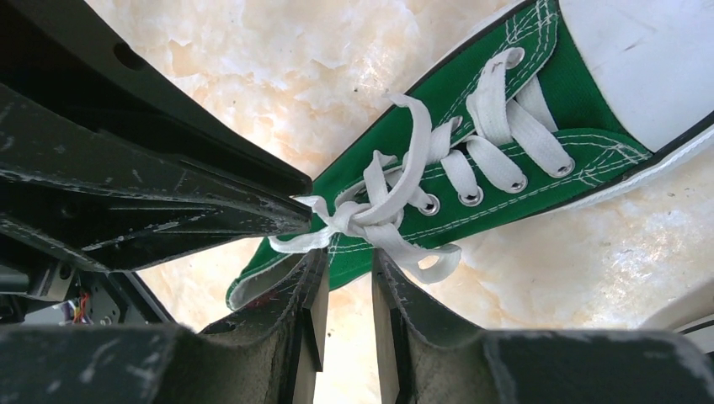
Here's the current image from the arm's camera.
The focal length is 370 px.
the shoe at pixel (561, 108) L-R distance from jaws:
Right: 8 centimetres.
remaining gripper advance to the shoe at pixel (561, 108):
3 centimetres.
